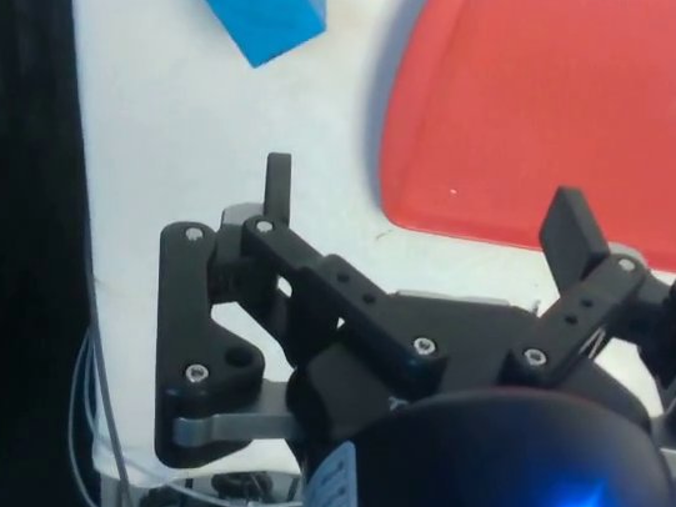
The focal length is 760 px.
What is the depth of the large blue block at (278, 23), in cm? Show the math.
Real size ≈ 5.8 cm
Edge pixels: (221, 23), (326, 23)
Size in the image = 326 - 221 = 105 px
Depth = focal length * real size / size in the image = 760 * 5.8 / 105 = 42.0 cm
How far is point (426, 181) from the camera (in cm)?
55.6
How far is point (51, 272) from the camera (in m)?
1.303
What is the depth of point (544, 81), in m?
0.497
